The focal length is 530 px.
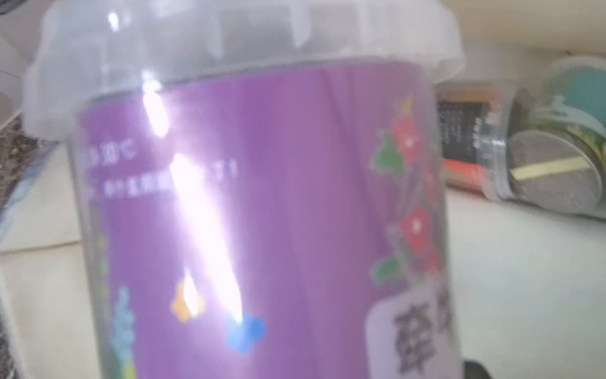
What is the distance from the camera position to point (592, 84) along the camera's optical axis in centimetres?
29.3

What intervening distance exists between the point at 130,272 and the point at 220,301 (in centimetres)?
1.3

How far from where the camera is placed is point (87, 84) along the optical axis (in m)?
0.066

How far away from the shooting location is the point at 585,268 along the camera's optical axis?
0.301 metres

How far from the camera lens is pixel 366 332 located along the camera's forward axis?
0.067 m

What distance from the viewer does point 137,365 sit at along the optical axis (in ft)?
0.231

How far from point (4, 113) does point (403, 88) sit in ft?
2.165

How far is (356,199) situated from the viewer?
0.214ft

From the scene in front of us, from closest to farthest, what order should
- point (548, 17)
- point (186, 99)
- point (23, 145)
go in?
1. point (186, 99)
2. point (548, 17)
3. point (23, 145)

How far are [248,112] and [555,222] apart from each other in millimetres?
300

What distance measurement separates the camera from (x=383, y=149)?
0.219 feet

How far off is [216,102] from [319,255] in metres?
0.021

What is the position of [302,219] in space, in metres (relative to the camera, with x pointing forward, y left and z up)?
(0.063, 0.000, -0.003)

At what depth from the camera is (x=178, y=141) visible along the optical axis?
63 mm

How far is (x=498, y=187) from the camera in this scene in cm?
31.7

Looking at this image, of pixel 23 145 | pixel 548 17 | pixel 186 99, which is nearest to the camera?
pixel 186 99

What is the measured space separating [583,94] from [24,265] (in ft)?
0.920

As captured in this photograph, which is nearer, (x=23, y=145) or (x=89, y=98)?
(x=89, y=98)

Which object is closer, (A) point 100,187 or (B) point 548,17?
(A) point 100,187

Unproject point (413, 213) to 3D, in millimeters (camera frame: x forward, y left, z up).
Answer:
(71, -14, -2)

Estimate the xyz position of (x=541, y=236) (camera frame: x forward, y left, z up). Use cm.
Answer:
(31.7, -13.8, -2.3)

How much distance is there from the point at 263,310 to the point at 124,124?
2.7 cm

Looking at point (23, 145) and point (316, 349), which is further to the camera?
point (23, 145)
